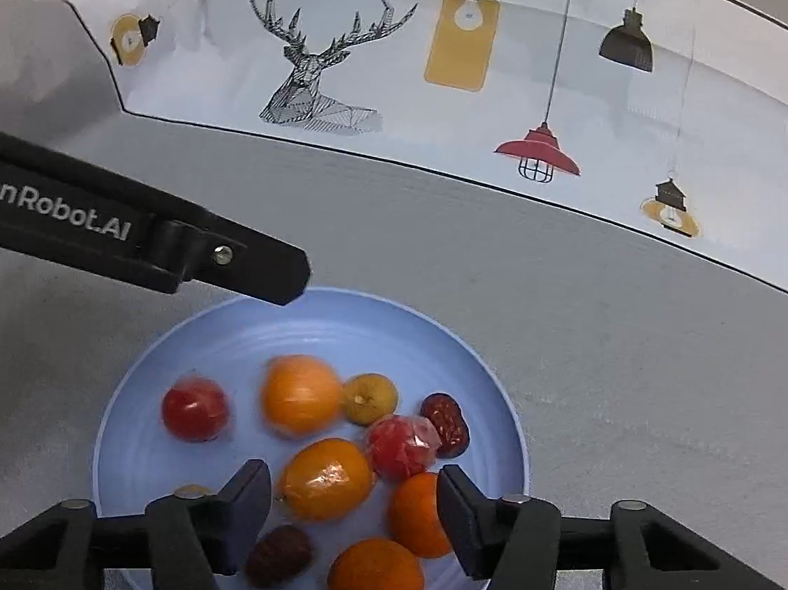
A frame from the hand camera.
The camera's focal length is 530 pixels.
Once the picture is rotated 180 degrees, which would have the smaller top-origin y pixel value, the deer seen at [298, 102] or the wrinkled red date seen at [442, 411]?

The wrinkled red date.

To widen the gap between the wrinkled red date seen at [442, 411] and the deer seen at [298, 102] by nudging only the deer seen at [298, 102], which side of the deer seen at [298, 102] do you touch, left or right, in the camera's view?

Right.

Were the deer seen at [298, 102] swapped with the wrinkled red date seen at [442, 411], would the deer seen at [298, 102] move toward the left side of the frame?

No.

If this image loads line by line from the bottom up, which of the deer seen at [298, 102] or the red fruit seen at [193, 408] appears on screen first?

The red fruit.

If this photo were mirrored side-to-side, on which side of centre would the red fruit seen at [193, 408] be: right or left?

Right.

